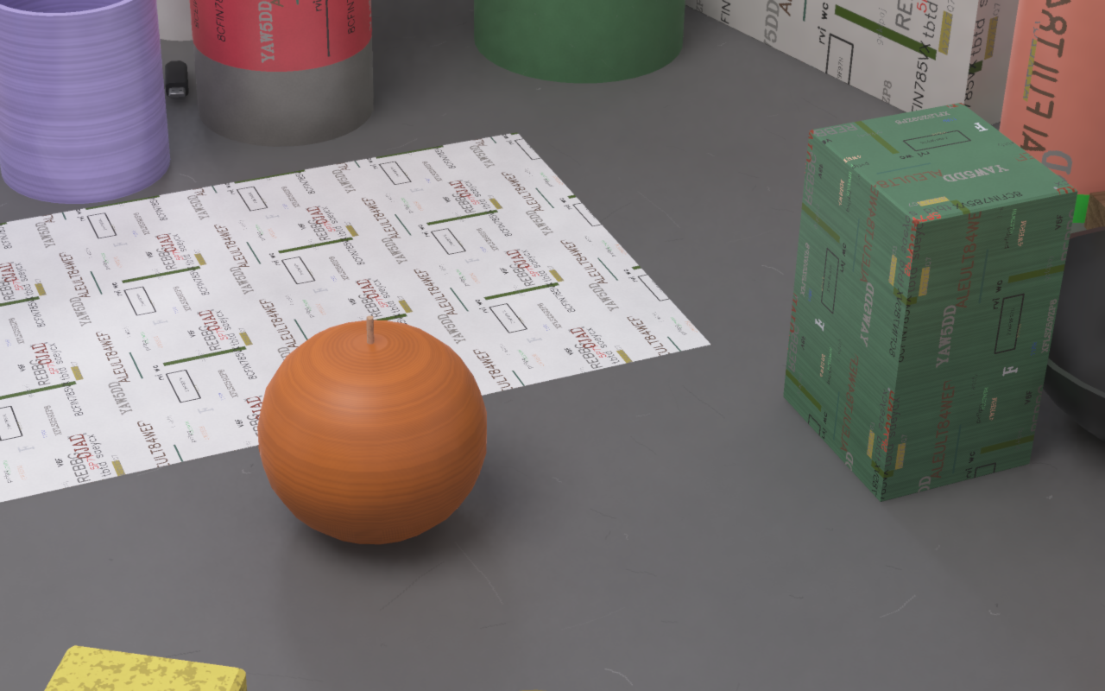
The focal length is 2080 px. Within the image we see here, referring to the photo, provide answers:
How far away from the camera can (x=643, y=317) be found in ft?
2.907

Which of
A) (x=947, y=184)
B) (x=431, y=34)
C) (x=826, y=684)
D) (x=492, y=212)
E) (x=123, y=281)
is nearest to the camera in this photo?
(x=826, y=684)

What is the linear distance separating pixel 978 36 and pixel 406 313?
1.068 ft

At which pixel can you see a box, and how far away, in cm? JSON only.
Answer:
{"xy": [925, 296], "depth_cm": 73.3}

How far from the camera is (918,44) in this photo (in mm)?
1036

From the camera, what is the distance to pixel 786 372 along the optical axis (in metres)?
0.829

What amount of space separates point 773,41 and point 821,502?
1.339ft

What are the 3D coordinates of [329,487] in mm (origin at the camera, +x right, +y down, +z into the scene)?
(-76, 49, 710)

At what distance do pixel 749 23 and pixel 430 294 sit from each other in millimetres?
320

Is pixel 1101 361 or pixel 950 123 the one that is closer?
pixel 950 123

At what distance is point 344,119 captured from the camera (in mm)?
1020

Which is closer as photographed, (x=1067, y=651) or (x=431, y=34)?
(x=1067, y=651)

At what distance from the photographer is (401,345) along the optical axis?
0.726m

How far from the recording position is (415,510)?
71.9 cm

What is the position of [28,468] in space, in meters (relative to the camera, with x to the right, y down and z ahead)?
(-0.198, 0.046, 0.785)

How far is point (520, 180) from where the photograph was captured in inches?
38.88

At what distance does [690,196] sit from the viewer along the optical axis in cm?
97.9

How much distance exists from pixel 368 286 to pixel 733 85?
0.894ft
